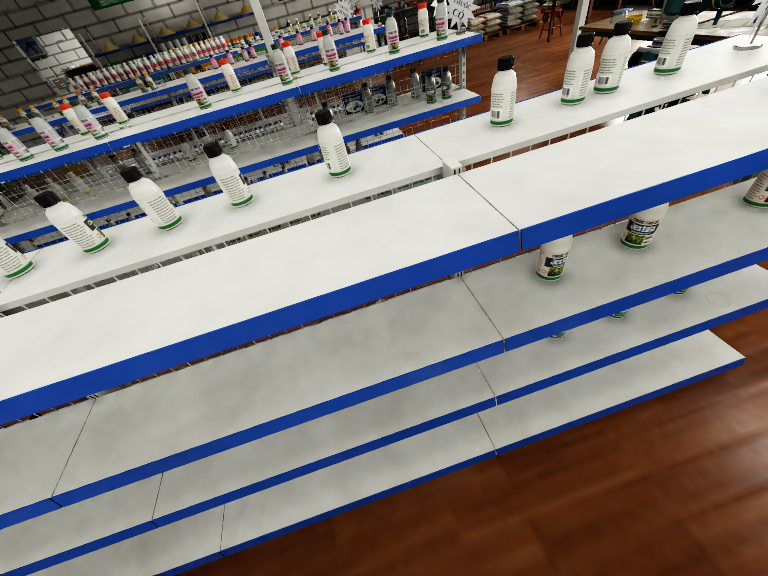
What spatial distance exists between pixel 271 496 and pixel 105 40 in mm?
8985

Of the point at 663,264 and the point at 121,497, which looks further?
the point at 121,497

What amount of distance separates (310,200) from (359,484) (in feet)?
3.89

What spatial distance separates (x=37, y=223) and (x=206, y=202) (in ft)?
7.31

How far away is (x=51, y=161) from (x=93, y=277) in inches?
71.58

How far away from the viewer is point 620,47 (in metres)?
0.85

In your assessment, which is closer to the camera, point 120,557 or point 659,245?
point 659,245

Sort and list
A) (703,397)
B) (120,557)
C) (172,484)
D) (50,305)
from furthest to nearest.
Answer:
(703,397), (120,557), (172,484), (50,305)

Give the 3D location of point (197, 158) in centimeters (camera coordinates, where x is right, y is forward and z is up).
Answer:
(-150.5, 248.2, 104.5)

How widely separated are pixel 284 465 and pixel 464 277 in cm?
87.1

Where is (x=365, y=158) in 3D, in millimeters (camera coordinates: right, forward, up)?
(-56, 940, 395)

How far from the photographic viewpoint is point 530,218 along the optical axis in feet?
1.93

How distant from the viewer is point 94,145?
1.86 m

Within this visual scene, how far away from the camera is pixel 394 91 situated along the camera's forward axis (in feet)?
7.85

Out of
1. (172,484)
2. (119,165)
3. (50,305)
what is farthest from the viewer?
(119,165)

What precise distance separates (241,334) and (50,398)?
341 millimetres

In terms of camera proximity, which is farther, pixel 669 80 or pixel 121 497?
pixel 121 497

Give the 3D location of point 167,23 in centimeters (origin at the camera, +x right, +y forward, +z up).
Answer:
(-431.3, 612.9, 526.9)

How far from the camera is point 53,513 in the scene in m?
1.07

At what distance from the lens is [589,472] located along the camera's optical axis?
1301mm

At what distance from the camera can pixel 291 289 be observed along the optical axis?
57.8cm

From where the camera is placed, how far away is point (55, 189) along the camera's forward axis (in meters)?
2.34

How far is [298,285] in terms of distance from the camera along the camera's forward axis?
1.911 feet
